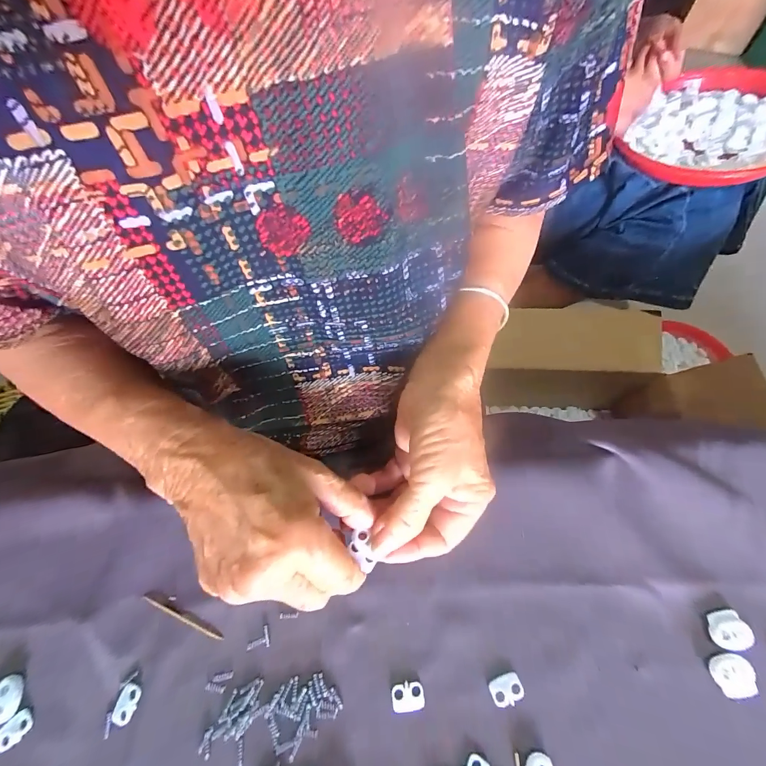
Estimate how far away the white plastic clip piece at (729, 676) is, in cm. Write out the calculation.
Endpoints: (710, 674), (756, 674)
True span ~ 2.6 cm
Span in pixels = 756 - 710 = 46 px
Focal length ~ 360 px
Distance = focal length * true span / span in pixels = 360 * 2.6 / 46 = 20.3 cm
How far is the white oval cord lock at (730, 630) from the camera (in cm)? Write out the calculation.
Endpoints: (707, 630), (752, 630)
True span ~ 2.7 cm
Span in pixels = 752 - 707 = 45 px
Distance = focal length * true span / span in pixels = 360 * 2.7 / 45 = 21.6 cm
